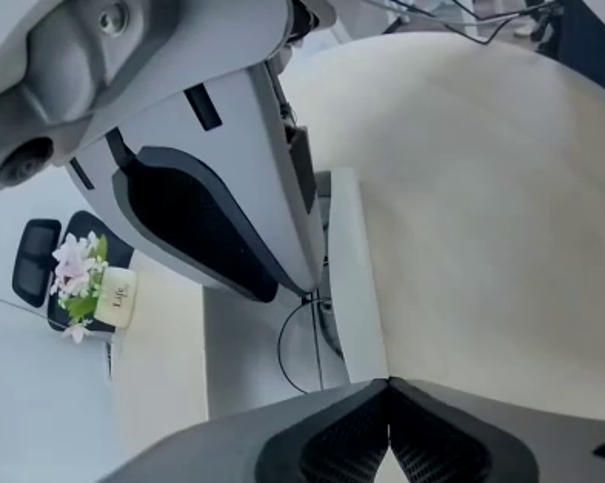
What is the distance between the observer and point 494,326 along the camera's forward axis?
0.077 metres

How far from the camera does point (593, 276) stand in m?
0.051

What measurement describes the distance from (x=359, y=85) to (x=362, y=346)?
252 mm

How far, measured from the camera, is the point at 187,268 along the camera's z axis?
11.7 cm

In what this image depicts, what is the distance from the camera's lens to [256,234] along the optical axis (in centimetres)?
8.6

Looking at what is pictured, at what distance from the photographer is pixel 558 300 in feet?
0.198

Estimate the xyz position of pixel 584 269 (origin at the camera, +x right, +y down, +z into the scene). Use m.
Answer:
(0.125, 0.010, 0.055)

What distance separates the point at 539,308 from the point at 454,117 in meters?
0.140

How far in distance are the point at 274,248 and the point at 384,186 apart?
0.316ft

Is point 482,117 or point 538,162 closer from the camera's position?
point 538,162

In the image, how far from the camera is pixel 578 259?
5.9cm

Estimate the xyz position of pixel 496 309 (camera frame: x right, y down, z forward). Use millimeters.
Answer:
(88, 31, 79)

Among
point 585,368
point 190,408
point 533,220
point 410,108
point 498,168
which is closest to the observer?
point 585,368

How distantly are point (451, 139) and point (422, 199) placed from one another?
0.168ft

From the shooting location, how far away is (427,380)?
89 millimetres

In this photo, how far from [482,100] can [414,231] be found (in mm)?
118

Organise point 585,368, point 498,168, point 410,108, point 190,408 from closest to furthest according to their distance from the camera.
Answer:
point 585,368, point 498,168, point 410,108, point 190,408

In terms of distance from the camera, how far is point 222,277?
0.112 m

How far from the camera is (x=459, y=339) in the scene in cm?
8.6

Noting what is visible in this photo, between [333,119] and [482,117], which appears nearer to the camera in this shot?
[482,117]

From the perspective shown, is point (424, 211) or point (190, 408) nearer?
point (424, 211)

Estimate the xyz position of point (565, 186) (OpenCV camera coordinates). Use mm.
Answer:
(134, -35, 71)

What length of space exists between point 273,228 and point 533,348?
121 millimetres
